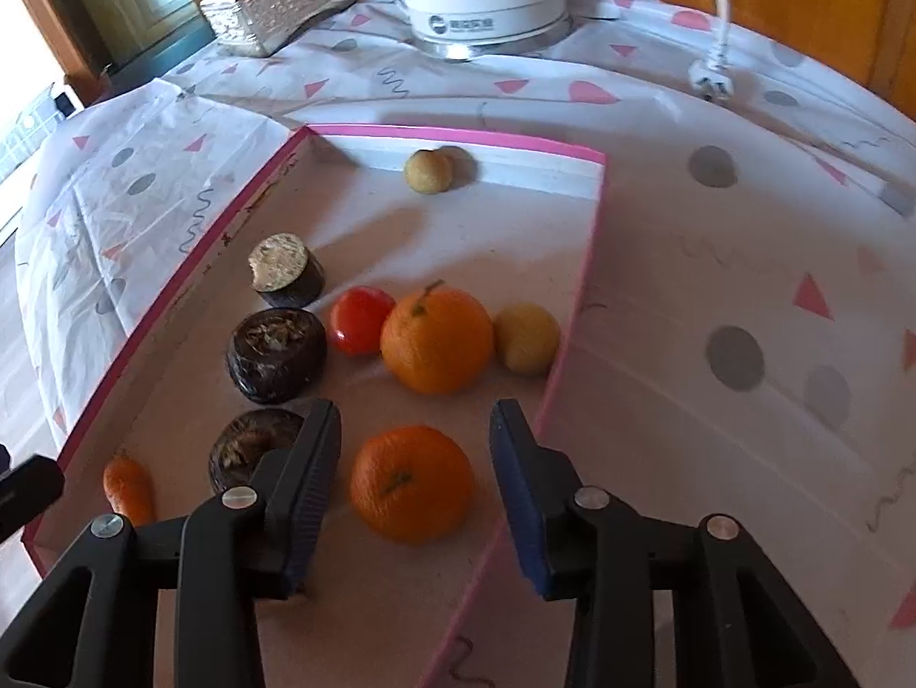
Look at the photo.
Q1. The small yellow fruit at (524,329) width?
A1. It measures about 2.4 centimetres.

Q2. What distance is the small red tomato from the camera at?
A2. The small red tomato sits about 17.6 centimetres away.

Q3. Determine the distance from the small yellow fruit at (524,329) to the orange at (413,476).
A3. ~6.6 centimetres

